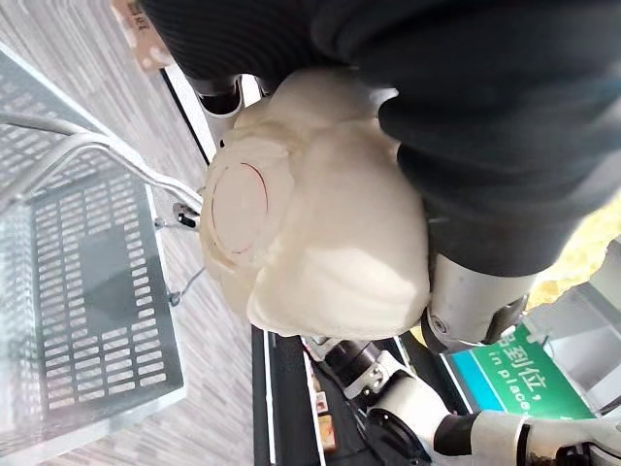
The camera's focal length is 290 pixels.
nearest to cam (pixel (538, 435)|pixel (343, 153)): Pixel (343, 153).
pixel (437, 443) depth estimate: 26.4 centimetres.
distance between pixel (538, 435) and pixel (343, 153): 28.6 centimetres.
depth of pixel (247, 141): 7.5 centimetres.
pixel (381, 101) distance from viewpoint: 6.8 centimetres.
